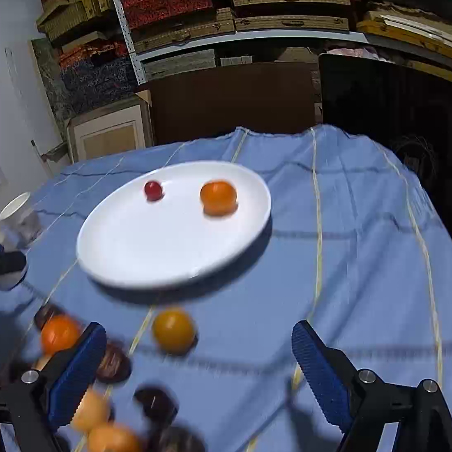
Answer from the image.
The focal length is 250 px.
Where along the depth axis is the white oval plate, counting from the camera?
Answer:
33.0 cm or so.
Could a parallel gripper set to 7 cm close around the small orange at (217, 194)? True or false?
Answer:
True.
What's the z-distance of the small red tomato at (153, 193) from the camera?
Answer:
37.9 cm or so.
